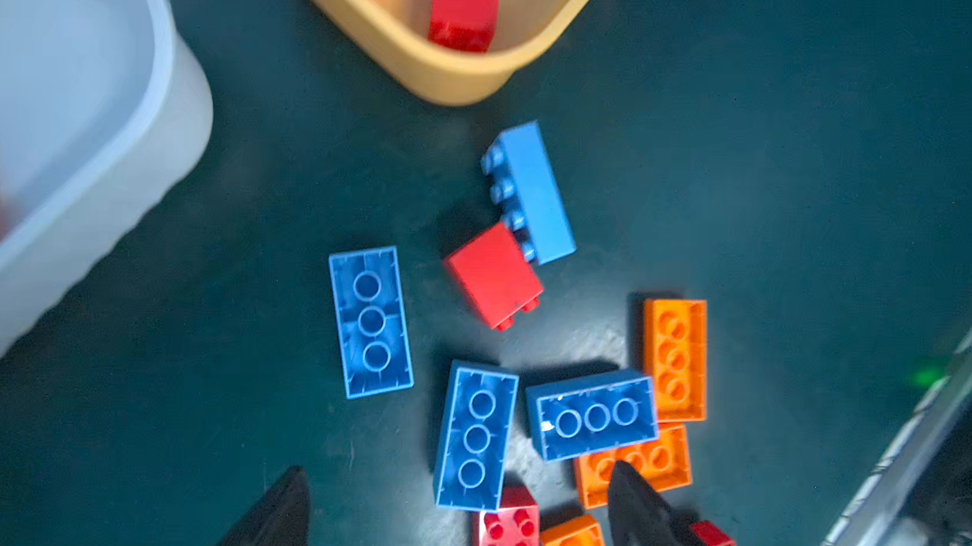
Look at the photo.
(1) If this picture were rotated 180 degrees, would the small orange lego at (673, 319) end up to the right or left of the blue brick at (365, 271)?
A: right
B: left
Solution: B
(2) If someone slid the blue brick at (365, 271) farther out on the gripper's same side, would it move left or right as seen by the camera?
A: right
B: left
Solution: B
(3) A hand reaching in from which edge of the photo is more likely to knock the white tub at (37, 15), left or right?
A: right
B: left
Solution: B
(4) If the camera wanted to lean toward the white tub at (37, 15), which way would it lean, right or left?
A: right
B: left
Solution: B
